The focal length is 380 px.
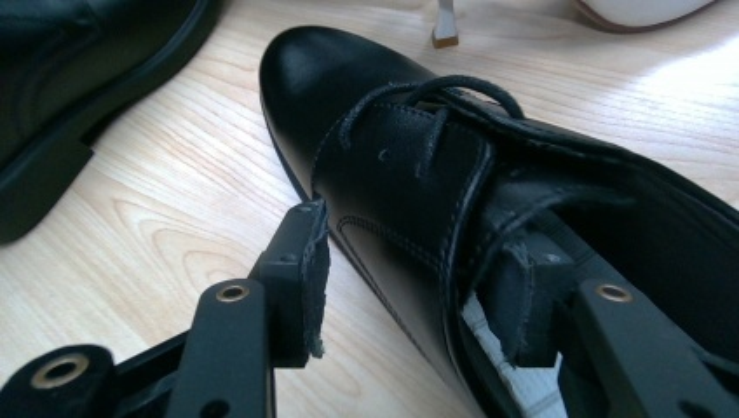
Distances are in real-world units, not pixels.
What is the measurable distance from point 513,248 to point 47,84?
0.286 m

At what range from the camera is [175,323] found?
0.200m

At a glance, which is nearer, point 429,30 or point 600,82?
point 600,82

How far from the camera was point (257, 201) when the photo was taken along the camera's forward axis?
222 mm

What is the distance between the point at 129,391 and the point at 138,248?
0.191 meters

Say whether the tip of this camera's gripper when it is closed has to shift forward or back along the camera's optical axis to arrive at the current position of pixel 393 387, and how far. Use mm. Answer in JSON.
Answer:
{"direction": "forward", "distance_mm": 50}

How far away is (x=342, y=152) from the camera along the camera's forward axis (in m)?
0.136

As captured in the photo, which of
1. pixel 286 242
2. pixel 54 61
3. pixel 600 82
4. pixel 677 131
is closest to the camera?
pixel 286 242

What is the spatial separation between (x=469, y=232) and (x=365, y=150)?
2.04 inches

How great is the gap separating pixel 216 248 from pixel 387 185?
0.147 m

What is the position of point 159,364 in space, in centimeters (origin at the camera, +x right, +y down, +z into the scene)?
(-3.6, 2.7, 6.6)

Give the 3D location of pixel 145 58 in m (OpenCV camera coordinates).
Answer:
(-0.161, -0.109, 0.272)

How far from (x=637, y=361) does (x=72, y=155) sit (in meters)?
0.323

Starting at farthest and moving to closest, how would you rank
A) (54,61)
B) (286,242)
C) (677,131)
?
(54,61) > (677,131) > (286,242)

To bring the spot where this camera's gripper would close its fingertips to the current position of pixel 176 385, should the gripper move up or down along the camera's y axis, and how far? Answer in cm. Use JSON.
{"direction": "down", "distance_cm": 1.7}

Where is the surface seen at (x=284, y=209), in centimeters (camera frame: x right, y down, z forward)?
(-4.7, 0.1, 21.5)

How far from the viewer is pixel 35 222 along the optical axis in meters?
0.252

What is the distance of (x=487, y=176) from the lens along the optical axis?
0.085m

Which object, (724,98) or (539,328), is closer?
(539,328)

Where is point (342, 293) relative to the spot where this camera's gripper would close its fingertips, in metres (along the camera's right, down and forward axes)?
(-0.022, 0.035, 0.074)

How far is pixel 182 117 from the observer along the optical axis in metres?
0.270

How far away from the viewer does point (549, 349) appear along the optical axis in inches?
3.00

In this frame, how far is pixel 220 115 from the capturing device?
0.856 ft

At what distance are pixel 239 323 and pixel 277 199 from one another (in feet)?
0.531

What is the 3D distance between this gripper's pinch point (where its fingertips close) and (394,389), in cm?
8.7

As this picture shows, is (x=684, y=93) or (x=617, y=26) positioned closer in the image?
(x=684, y=93)

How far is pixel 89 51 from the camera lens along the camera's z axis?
0.241 m
